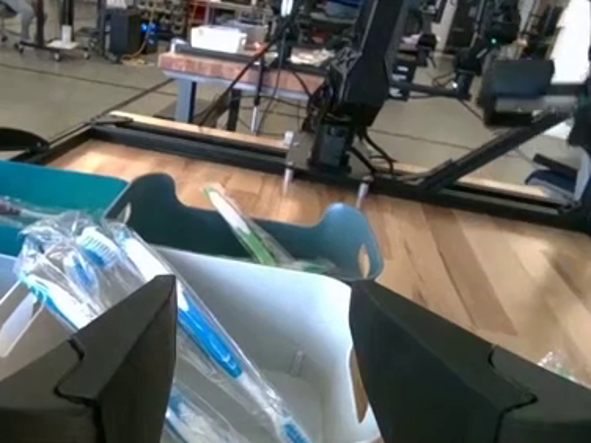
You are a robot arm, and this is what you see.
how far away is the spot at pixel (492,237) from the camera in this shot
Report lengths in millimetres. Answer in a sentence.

It's about 683 millimeters away.

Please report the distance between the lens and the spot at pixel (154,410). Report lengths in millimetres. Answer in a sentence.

It's 82 millimeters away.

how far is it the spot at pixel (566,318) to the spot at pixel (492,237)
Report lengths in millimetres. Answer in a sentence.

It's about 171 millimeters.

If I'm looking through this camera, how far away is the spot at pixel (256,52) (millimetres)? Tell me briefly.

Around 1827 millimeters.

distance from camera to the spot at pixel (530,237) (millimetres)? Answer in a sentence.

The depth is 707 millimeters.

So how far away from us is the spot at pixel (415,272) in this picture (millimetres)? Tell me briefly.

553 millimeters from the camera.

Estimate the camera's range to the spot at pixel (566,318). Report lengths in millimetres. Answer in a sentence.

The spot at pixel (566,318) sits about 528 millimeters away.

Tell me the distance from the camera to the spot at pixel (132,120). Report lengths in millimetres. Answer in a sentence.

It's roughly 821 millimeters from the lens.

